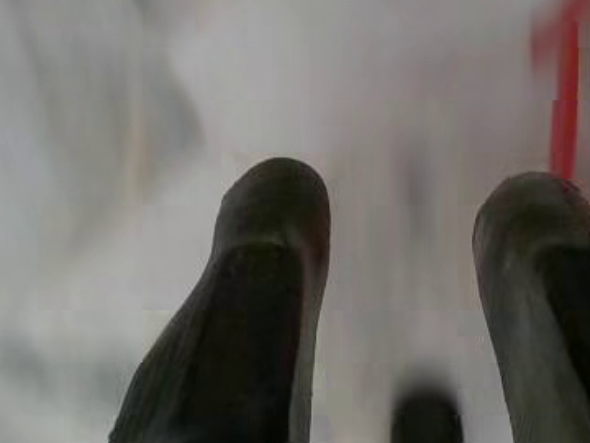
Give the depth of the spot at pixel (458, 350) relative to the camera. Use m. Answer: 0.667 m
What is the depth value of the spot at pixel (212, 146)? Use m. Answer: 0.738 m
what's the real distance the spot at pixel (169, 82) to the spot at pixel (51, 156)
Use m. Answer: 0.158 m
